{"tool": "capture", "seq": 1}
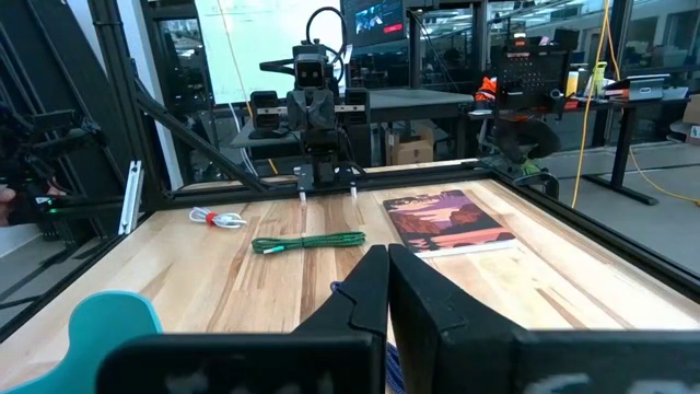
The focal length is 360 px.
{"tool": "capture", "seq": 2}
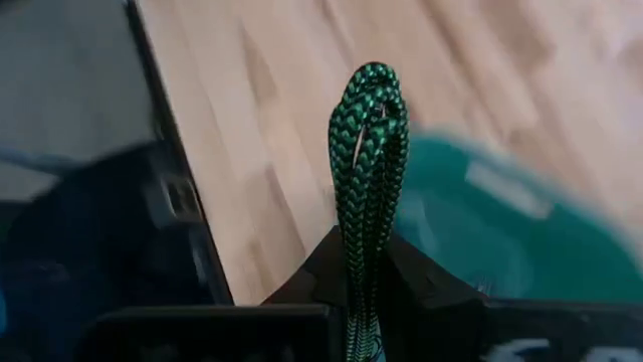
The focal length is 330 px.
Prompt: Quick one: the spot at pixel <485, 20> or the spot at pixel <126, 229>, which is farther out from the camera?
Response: the spot at pixel <126, 229>

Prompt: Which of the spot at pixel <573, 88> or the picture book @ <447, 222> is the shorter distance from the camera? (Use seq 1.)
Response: the picture book @ <447, 222>

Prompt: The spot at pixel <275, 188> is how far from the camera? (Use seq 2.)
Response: 0.36 meters

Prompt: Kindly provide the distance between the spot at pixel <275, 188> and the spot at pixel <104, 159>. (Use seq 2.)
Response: 0.23 meters

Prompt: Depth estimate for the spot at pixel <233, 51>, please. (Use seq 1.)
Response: 2.72 meters

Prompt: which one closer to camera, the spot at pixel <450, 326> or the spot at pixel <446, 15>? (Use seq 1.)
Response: the spot at pixel <450, 326>

